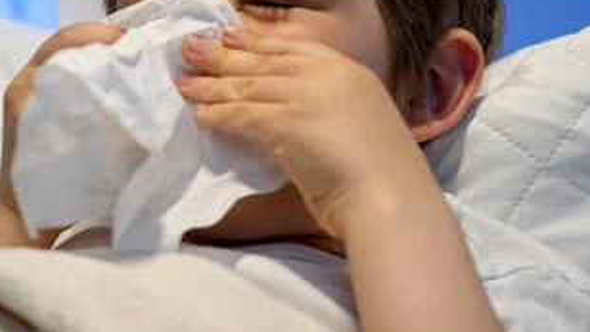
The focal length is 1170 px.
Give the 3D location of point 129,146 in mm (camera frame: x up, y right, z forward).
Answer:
(11, -100, 699)

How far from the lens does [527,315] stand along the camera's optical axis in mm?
773

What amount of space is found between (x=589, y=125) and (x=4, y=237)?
48 cm

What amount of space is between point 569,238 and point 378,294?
318 mm

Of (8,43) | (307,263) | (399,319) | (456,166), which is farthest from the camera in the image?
(8,43)

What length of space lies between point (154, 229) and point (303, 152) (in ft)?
0.34

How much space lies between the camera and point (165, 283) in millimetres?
652

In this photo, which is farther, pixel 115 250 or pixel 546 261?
pixel 546 261

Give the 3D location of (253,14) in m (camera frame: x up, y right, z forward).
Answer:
(0.11, -0.03, 0.81)

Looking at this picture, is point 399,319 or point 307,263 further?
point 307,263

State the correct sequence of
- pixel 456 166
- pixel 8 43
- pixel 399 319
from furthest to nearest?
pixel 8 43, pixel 456 166, pixel 399 319

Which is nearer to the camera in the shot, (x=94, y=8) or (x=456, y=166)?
(x=456, y=166)

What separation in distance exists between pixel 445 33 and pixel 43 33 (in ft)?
1.52

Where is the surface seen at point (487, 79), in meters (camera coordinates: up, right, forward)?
(0.07, 0.16, 1.02)

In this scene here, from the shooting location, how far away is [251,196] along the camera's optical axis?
2.56ft

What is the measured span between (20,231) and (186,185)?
20cm

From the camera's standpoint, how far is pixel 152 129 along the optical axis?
2.26ft

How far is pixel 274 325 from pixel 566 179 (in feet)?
1.31

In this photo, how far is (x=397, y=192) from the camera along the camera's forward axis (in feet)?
2.30

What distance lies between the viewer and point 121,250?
69 cm

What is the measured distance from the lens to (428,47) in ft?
3.00

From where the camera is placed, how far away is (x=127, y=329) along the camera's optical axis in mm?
603

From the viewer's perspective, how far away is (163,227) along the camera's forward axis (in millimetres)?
705
